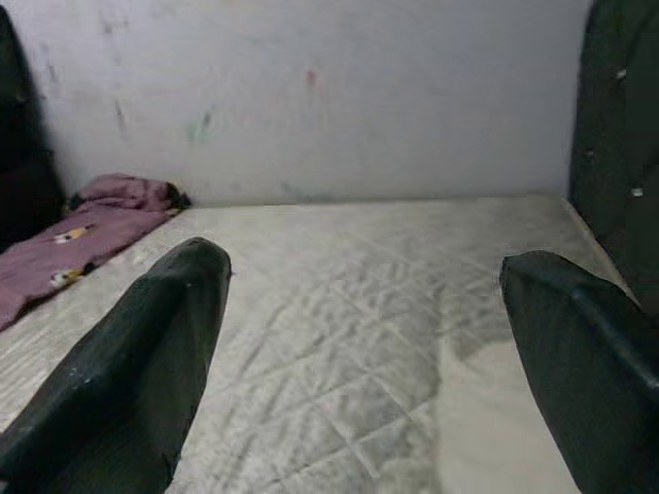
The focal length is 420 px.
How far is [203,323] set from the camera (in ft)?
0.271

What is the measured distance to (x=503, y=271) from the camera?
104 millimetres

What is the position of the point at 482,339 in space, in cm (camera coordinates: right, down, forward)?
(25.4, 16.4, 69.7)

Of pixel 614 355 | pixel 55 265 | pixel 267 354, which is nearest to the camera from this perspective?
pixel 614 355

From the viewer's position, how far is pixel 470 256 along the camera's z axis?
0.932 metres

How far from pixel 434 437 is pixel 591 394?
21.17 inches

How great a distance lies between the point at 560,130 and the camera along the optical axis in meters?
1.080

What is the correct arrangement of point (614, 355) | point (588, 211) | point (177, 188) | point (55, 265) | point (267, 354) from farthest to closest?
1. point (177, 188)
2. point (55, 265)
3. point (588, 211)
4. point (267, 354)
5. point (614, 355)

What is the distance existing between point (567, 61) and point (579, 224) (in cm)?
39.7

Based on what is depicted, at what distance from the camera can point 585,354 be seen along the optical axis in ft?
0.232

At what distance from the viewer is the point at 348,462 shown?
53.1 centimetres

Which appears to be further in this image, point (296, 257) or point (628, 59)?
point (296, 257)

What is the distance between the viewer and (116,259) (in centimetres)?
120.7

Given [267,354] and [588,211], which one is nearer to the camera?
[267,354]

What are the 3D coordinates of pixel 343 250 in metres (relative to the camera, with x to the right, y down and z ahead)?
(0.034, 0.024, 1.046)

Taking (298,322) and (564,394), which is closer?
(564,394)

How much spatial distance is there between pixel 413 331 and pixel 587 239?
0.483 m

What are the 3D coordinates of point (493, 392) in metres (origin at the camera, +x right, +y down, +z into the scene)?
(0.177, 0.164, 0.452)

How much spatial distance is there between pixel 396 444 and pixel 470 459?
152mm

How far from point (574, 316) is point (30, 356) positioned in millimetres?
1026

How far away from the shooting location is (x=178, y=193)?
148.2 cm

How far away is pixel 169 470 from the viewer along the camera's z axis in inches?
2.84

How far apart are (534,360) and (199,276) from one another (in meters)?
0.071
